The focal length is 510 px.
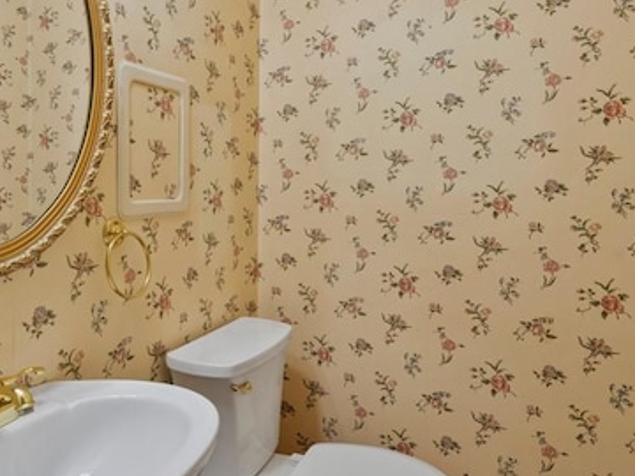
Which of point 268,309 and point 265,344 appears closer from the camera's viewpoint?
point 265,344

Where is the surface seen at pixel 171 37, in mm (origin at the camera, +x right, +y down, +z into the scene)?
(-373, -512, 1219)

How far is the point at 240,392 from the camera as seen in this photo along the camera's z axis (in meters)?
1.24

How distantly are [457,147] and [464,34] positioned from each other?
0.32 metres

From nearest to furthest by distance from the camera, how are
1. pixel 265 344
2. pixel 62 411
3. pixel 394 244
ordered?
1. pixel 62 411
2. pixel 265 344
3. pixel 394 244

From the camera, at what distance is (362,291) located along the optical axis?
64.4 inches

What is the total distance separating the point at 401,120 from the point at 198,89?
2.02 ft

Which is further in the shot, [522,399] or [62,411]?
[522,399]

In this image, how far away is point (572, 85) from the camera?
143cm

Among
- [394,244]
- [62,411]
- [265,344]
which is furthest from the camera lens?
[394,244]

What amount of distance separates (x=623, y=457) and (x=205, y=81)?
4.88 ft

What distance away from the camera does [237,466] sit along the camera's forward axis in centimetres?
129

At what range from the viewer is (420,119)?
1535 mm

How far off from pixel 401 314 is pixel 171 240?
739 millimetres

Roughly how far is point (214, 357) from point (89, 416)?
1.28 feet

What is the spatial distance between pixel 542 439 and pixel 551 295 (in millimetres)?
399

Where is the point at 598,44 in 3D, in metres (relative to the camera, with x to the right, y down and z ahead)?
(0.73, -0.51, 1.41)

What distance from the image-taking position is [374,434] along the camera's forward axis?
166 centimetres

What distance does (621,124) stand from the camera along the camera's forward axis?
1.41 m

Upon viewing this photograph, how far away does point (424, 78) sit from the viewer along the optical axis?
1521 millimetres

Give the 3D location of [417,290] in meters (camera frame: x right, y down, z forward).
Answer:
(0.29, 0.15, 1.59)

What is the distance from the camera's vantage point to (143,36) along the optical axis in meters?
1.12
